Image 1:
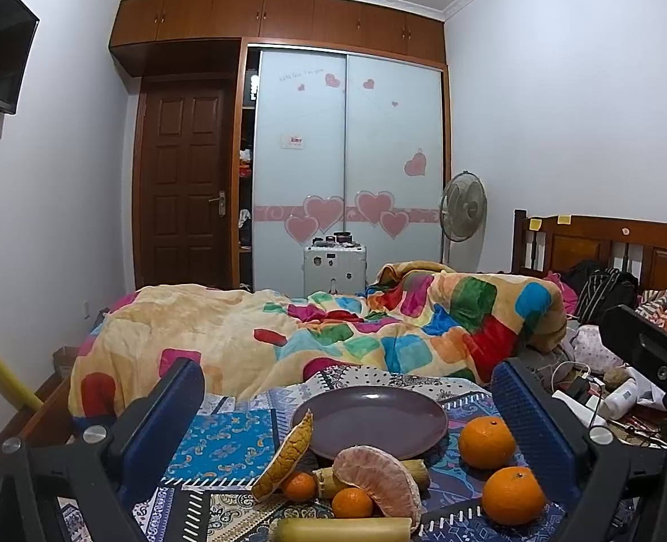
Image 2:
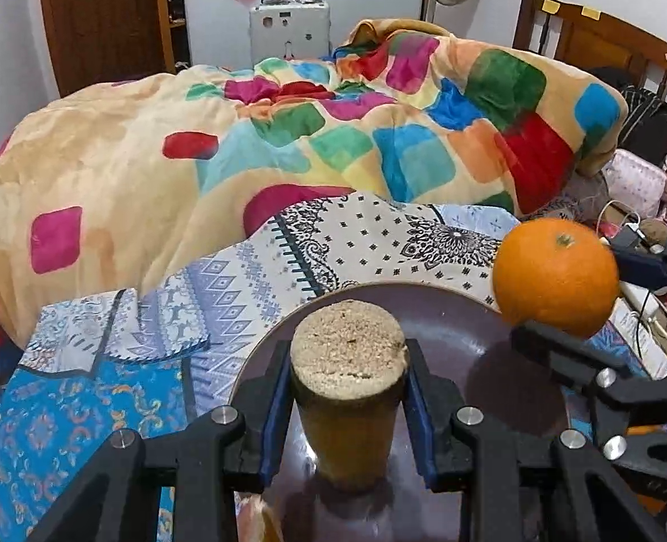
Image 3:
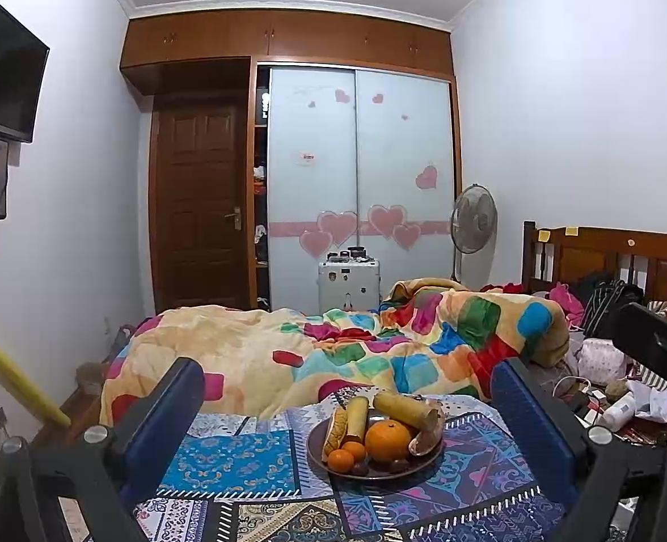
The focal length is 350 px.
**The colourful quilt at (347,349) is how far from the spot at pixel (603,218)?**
around 127.8 cm

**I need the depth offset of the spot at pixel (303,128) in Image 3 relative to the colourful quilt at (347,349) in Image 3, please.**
around 123.9 cm

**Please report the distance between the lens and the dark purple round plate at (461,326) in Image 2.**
around 21.4 cm

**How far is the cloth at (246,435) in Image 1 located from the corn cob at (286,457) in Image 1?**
around 13.0 cm

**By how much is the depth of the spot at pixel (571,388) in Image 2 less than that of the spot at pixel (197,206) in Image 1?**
249.2 cm

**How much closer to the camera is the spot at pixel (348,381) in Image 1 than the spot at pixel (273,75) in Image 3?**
150.6 cm

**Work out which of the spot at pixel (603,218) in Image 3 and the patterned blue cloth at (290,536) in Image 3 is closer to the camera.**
the patterned blue cloth at (290,536) in Image 3

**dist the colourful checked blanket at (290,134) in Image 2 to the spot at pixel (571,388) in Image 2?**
around 49.5 cm

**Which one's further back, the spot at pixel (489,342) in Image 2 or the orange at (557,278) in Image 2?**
the spot at pixel (489,342) in Image 2

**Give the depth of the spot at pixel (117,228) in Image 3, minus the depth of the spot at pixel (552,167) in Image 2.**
166.8 cm

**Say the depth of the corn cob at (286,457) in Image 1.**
around 29.3 cm

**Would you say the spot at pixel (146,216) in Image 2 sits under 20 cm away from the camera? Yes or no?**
no

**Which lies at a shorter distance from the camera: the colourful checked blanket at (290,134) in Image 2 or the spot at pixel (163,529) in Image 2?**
the spot at pixel (163,529) in Image 2

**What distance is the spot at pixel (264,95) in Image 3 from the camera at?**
around 217.4 cm

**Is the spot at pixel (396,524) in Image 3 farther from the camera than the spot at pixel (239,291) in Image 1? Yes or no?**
no

